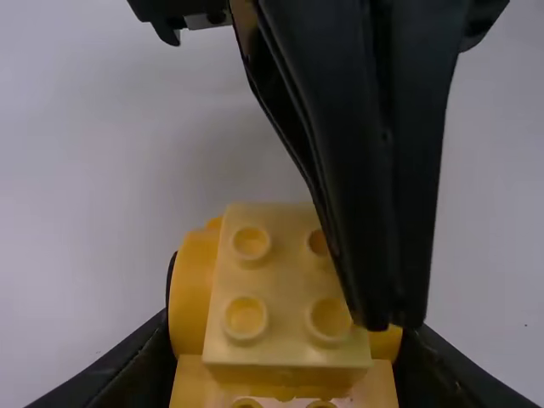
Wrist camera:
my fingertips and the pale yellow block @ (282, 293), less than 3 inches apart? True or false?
True
